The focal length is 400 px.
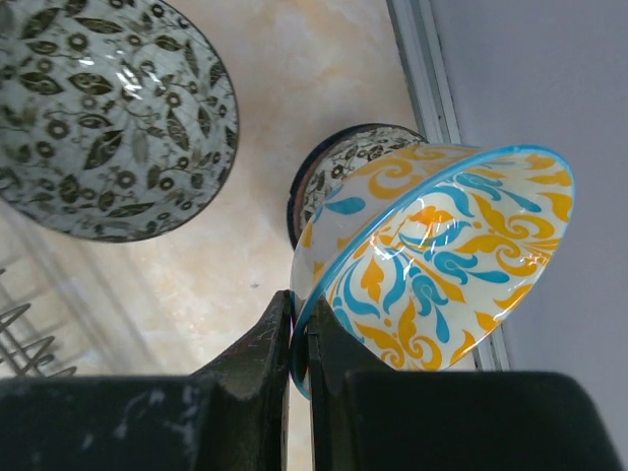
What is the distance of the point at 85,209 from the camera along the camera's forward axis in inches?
7.99

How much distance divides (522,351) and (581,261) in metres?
0.159

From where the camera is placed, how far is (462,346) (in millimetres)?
184

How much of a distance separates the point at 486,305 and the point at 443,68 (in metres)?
0.231

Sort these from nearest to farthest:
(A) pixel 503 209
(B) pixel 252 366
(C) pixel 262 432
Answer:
(C) pixel 262 432
(B) pixel 252 366
(A) pixel 503 209

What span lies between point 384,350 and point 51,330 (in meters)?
0.255

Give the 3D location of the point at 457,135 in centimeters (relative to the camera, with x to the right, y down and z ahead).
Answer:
(12.9, -9.0, 35.7)

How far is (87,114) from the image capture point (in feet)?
0.706

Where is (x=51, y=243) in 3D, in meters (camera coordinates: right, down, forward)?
(-0.186, 0.005, 0.279)

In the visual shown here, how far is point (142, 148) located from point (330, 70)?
149 millimetres

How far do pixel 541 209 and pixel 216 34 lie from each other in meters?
0.232

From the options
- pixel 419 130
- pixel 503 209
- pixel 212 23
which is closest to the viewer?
pixel 503 209

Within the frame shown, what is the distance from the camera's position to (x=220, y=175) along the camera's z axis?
20.5cm

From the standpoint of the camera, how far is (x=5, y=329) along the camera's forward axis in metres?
0.279

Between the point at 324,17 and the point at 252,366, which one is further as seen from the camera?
the point at 324,17

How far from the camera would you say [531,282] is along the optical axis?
176 mm

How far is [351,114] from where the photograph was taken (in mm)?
308

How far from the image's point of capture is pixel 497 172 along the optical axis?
0.508 feet

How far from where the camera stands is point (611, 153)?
0.236 metres

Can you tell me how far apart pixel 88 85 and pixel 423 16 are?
0.245m

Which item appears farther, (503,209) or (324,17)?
(324,17)

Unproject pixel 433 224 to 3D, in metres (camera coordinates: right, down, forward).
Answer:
(0.056, -0.005, 0.187)

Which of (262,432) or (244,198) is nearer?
(262,432)
